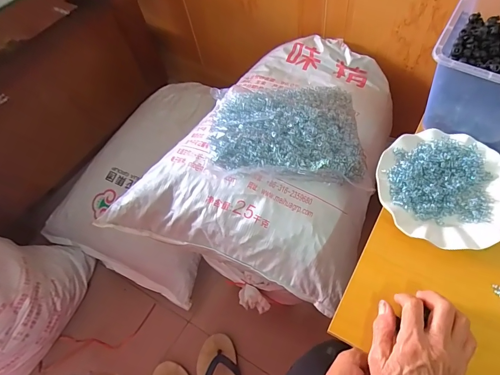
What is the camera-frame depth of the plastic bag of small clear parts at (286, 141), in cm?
59.3
